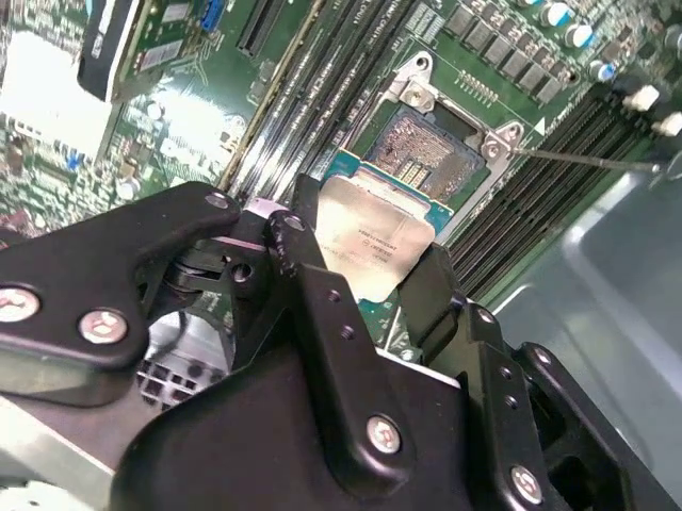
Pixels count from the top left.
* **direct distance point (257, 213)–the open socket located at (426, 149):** 11.2 centimeters
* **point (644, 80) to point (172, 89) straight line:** 20.9 centimeters
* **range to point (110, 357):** 5.8 centimeters
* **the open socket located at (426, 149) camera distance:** 20.4 centimeters
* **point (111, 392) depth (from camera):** 6.0 centimeters
